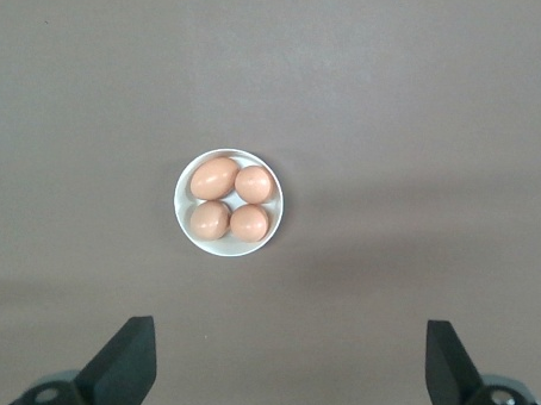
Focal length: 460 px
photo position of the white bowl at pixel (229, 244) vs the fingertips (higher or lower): Higher
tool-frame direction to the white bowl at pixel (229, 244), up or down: Down
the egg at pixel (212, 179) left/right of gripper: Left
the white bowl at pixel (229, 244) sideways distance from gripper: Left 3.7 inches
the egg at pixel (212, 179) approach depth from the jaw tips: 13.6 inches
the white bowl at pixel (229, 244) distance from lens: 20.2 inches
